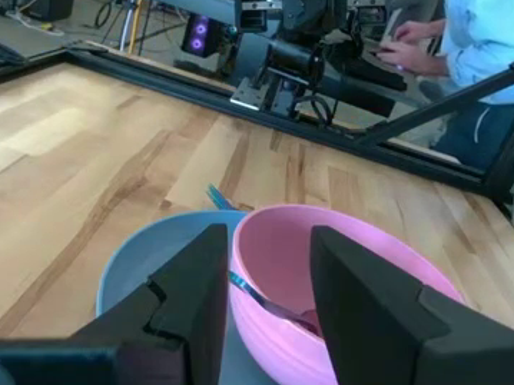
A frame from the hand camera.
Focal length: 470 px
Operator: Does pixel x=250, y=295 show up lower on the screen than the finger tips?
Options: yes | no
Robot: yes
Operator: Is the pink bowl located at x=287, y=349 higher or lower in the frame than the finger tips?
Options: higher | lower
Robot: lower
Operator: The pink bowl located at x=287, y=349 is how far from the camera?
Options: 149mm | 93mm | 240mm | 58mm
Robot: 240mm
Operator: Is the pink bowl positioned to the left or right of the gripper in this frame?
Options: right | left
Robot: right
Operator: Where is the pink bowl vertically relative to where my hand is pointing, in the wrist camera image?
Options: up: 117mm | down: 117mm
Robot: down: 117mm
